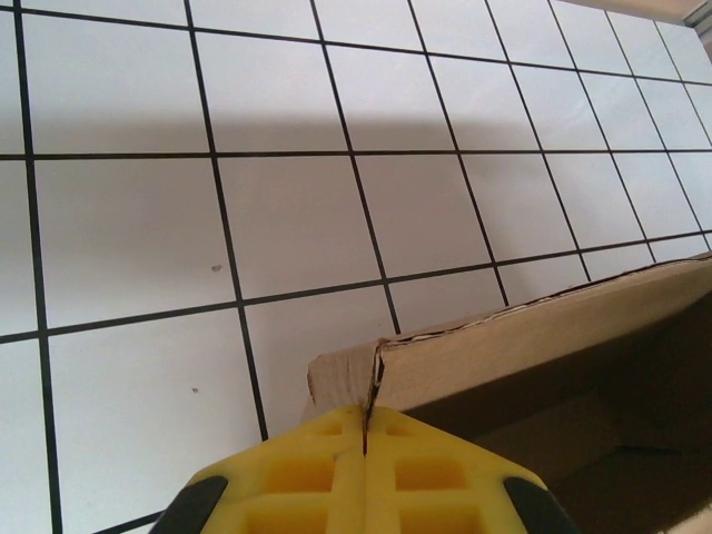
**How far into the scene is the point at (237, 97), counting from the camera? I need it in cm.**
30.5 cm.

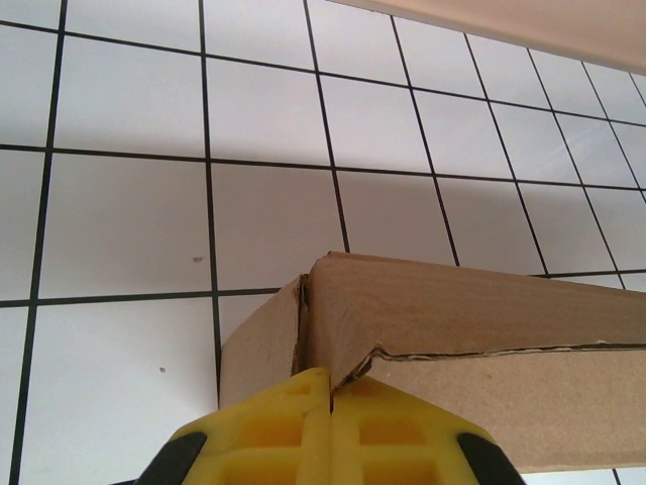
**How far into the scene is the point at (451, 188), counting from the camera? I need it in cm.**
36.6 cm.

